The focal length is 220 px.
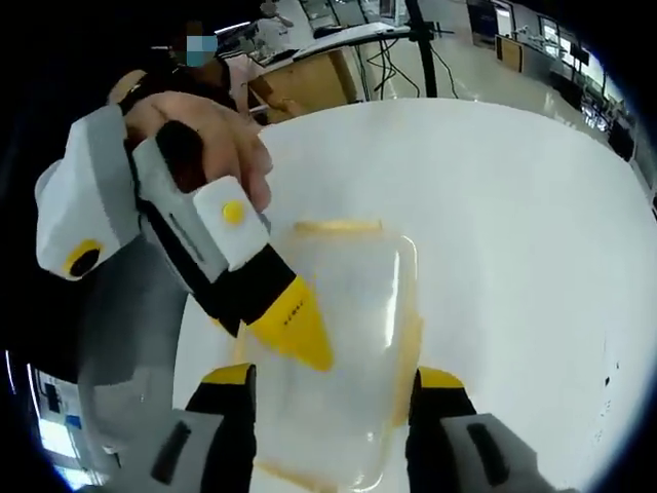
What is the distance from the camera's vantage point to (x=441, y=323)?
0.532 ft

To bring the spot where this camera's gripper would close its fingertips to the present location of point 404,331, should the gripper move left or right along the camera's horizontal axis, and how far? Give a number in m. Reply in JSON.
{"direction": "right", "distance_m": 0.053}

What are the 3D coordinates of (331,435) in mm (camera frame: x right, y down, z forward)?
(1, 156, 150)

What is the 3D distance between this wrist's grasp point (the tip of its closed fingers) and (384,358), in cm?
5.9

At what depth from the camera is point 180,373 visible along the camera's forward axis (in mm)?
228

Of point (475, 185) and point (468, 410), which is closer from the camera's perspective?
point (468, 410)

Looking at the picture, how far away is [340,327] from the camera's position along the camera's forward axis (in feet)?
0.628

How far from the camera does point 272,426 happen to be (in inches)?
6.59

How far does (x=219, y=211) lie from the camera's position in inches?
2.49

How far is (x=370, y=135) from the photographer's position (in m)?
0.292

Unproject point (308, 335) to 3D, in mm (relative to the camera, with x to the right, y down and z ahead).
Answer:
(-9, 31, 89)

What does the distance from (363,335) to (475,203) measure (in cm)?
18.5

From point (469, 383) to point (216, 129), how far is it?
9.14 inches

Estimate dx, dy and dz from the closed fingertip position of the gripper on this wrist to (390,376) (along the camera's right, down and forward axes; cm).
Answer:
(4.0, 4.0, 3.1)

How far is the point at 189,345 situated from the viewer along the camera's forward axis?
0.790 ft

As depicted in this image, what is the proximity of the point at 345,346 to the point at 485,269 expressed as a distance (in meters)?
0.150

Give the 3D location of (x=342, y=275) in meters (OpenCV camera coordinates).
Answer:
(0.013, 0.012, 0.212)

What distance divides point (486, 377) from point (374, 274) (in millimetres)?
145

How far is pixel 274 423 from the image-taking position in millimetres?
168

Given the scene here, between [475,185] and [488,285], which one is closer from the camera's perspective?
[488,285]

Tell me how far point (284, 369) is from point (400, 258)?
156 millimetres

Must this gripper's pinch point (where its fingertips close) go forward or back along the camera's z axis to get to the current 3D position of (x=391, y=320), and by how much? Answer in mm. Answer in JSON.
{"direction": "forward", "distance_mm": 50}

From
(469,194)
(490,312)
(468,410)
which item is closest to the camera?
(468,410)

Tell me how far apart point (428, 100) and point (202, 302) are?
47.8 cm

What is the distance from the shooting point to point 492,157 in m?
0.208

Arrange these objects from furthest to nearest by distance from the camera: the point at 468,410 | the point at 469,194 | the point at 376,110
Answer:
the point at 376,110 → the point at 469,194 → the point at 468,410

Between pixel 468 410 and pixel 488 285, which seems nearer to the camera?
pixel 468 410
